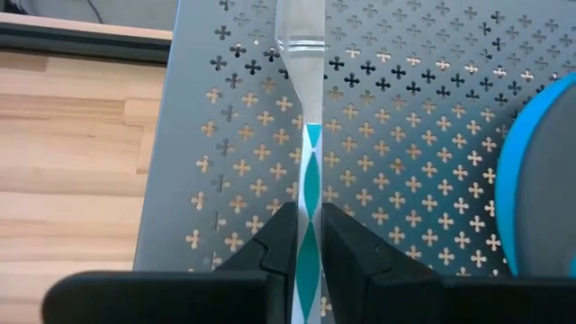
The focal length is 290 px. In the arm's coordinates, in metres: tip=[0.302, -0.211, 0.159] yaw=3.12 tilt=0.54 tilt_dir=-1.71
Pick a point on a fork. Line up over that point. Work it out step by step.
Fork: at (308, 184)
Where the gripper would land: (313, 213)
Offset right in the image ≈ -0.002 m
Offset up in the image ≈ 0.011 m
Image right, in the arm's axes = (cos(yaw), sin(yaw)) = (cos(3.12), sin(3.12)) = (-1.000, 0.022)
Image up, in the arm's axes = (-sin(yaw), cos(yaw)) = (-0.022, -1.000)
Move = offset right × image right + offset up × image up = -0.002 × (-1.000, 0.022) + 0.011 × (-0.022, -1.000) = (0.002, -0.011) m
Goal = tip + move = (0.302, -0.211) + (0.002, -0.011) = (0.304, -0.222) m
Length of the move = √(0.002² + (-0.011)²) = 0.011 m
Lined up before moving (within 0.02 m)? 0.011 < 0.02, so yes
